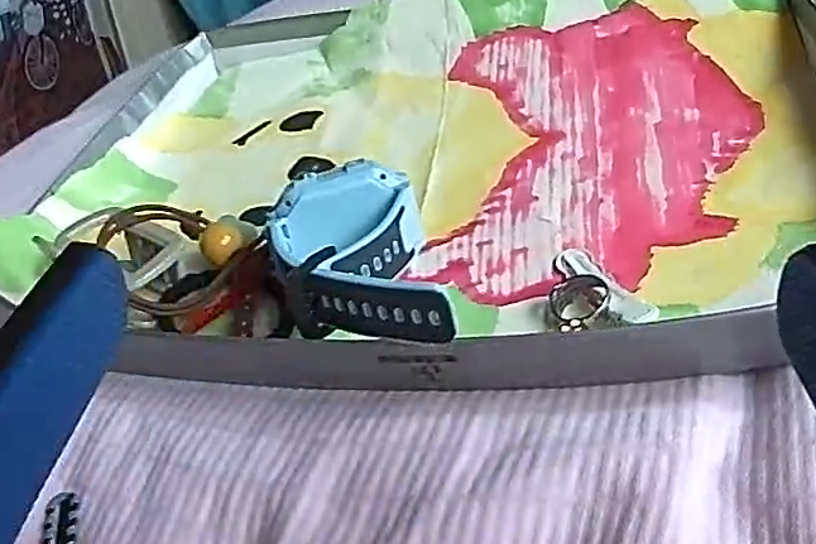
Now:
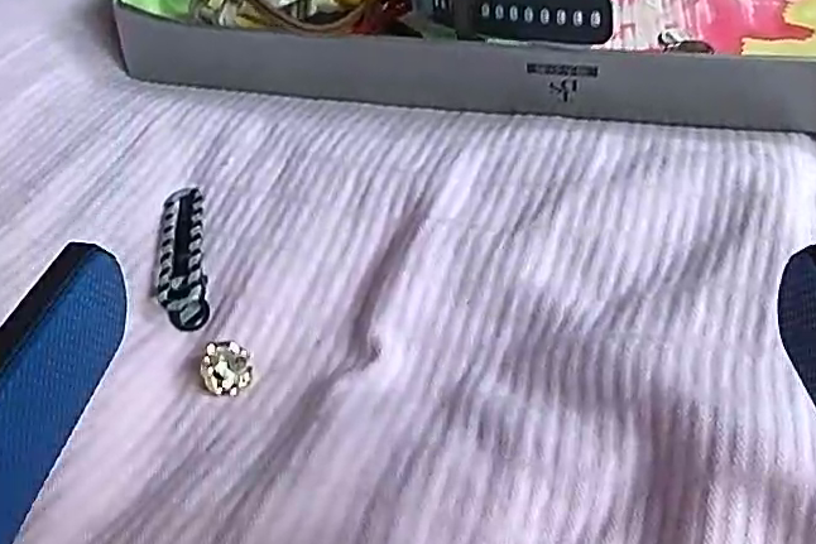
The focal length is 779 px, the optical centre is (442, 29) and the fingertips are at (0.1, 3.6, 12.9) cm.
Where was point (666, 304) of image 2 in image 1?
out of view
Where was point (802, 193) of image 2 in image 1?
[695, 479]
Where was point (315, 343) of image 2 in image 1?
out of view
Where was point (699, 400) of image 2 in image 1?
out of view
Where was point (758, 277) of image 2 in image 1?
out of view
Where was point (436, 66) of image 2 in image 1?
[288, 359]
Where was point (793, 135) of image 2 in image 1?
[703, 381]
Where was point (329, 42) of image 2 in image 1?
[178, 340]
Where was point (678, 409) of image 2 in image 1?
out of view
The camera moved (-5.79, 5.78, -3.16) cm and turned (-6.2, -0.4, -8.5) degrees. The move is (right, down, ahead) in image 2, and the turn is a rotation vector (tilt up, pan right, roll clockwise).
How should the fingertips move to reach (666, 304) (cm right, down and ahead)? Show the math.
In image 1: out of view, so can't triangulate
Depth by eye: about 18.6 cm
Right of the camera: about 5.8 cm
Down from the camera: about 7.1 cm
Offset = (right, down, depth) - fingertips = (5.8, 7.1, 18.6) - (0.1, 3.6, 12.9) = (5.7, 3.5, 5.7) cm
Between the fingers? no
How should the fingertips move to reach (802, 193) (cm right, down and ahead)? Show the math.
In image 1: (695, 479)
Lens distortion: too large to triangulate
Depth by eye: about 21.3 cm
Right of the camera: about 10.8 cm
Down from the camera: about 4.9 cm
Offset = (right, down, depth) - fingertips = (10.8, 4.9, 21.3) - (0.1, 3.6, 12.9) = (10.7, 1.3, 8.4) cm
Between the fingers? no
